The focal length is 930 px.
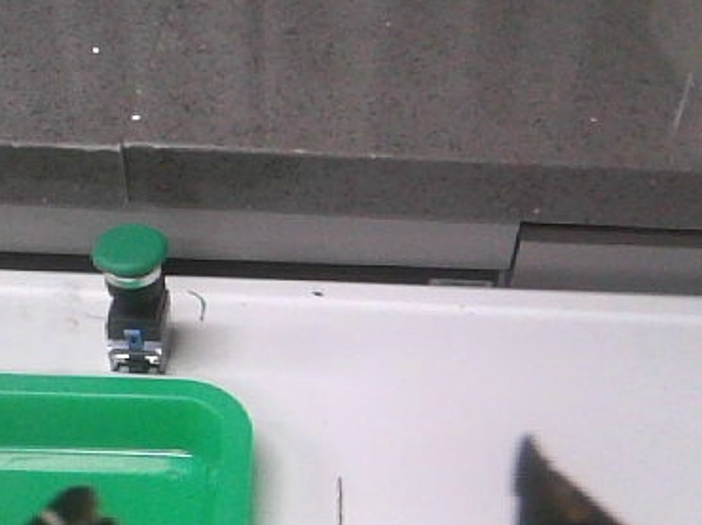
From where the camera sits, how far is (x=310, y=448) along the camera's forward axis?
0.468m

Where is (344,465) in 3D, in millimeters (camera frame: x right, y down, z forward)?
(-3, 101, 461)

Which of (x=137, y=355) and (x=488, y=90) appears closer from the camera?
(x=137, y=355)

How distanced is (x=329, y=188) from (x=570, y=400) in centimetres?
17.3

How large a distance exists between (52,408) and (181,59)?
0.798 feet

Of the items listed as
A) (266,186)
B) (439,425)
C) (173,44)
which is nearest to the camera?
(439,425)

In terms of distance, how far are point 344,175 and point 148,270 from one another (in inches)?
4.80

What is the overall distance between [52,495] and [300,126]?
0.239m

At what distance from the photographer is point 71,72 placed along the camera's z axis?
56.1 centimetres

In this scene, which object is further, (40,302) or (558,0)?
(558,0)

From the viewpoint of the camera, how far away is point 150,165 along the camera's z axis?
510mm

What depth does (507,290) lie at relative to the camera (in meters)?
0.572

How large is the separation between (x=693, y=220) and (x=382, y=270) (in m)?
0.177

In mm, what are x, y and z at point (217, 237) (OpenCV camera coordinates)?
(-80, -15, 557)

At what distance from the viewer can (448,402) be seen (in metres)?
0.499

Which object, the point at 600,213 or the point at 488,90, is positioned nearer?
the point at 600,213

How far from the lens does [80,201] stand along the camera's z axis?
20.63 inches

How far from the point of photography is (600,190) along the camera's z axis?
1.709ft

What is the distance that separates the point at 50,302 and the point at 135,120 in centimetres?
11.9

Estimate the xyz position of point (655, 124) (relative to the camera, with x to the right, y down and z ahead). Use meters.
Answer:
(0.173, -0.079, 0.551)

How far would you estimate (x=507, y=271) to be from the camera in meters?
0.579

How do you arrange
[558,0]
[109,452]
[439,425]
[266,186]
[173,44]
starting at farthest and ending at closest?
[558,0] → [173,44] → [266,186] → [439,425] → [109,452]

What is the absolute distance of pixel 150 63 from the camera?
1.885ft
